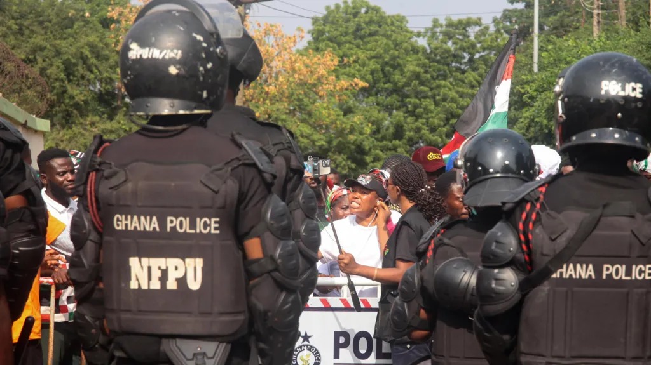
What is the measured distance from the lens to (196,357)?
13.8 ft

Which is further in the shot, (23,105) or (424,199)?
(23,105)

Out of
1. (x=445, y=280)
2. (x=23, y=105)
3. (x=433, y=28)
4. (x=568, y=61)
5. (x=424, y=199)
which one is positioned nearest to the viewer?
(x=445, y=280)

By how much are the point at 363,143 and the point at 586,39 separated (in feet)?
33.3

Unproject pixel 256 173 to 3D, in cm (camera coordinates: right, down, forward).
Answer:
(-30, -4, 430)

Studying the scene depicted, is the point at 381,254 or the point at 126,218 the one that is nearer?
the point at 126,218

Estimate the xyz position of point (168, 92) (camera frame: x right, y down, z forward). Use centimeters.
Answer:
(-69, -39, 433)

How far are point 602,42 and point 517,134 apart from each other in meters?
27.5

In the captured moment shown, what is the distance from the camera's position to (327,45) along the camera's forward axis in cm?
5291

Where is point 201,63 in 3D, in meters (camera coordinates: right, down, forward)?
(-0.55, -0.53, 4.35)

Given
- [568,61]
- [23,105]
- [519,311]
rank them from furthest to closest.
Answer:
[568,61], [23,105], [519,311]

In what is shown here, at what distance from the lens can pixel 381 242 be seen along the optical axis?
26.9 feet

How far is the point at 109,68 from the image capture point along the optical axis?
120 ft

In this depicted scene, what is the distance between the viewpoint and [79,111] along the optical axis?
121 ft

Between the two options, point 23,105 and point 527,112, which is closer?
point 23,105

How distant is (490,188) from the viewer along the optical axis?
507cm

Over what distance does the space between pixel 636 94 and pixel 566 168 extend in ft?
15.0

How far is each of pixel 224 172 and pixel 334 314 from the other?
4.27 meters

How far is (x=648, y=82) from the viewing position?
4023mm

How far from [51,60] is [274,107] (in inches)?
317

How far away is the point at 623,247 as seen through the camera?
3879 mm

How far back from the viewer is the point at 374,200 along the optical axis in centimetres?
837

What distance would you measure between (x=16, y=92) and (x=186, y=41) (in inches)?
822
